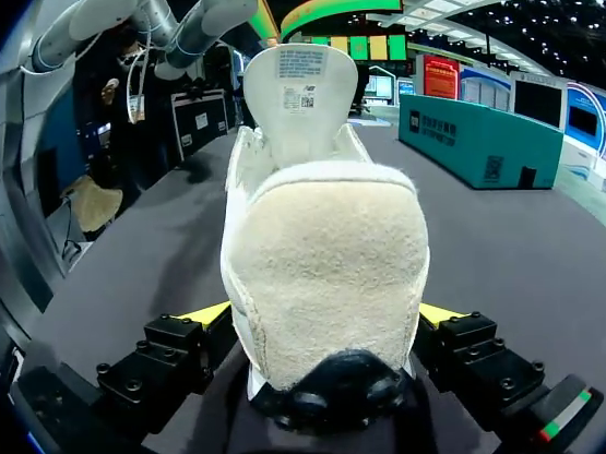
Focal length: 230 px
Could you estimate how far the spot at (408,128) is from the camera (cm)? Reply in plain English.
The spot at (408,128) appears at a camera distance of 52.3 cm.
Is the distance from the camera to the spot at (201,331) smaller than the distance from the camera to the spot at (431,264)?
Yes.
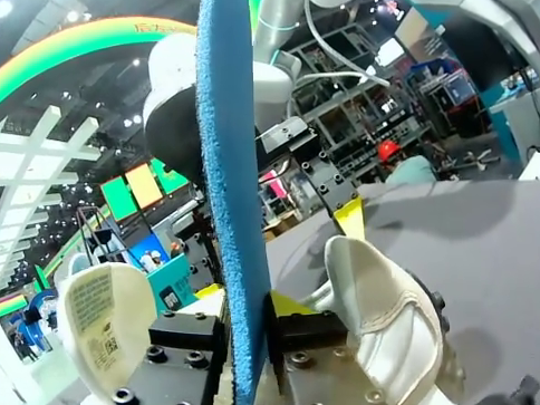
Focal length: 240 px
Could you estimate how far the spot at (108,348) is from the camera (cm)? Reply in plain English.
The spot at (108,348) appears at a camera distance of 9.0 cm.
Is the distance from the camera to the spot at (104,118) smaller than the distance from the camera to the spot at (177,54)?
No.
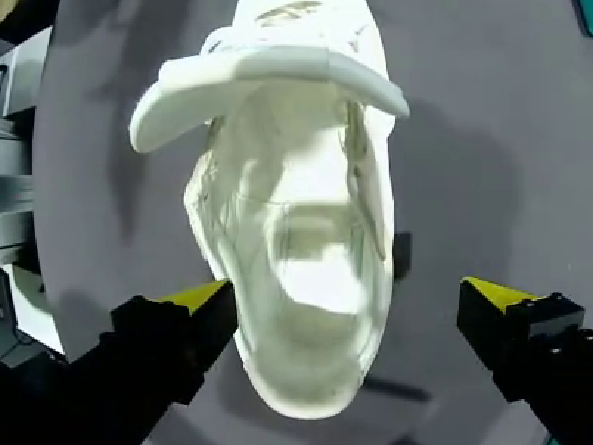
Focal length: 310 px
Could you estimate how far the spot at (404,187) is from the camera (cm)? Reply in plain English.
The spot at (404,187) appears at a camera distance of 21.5 cm.
Is the distance from the camera to the spot at (306,382) smaller than the distance from the camera to the spot at (578,242)?
Yes.
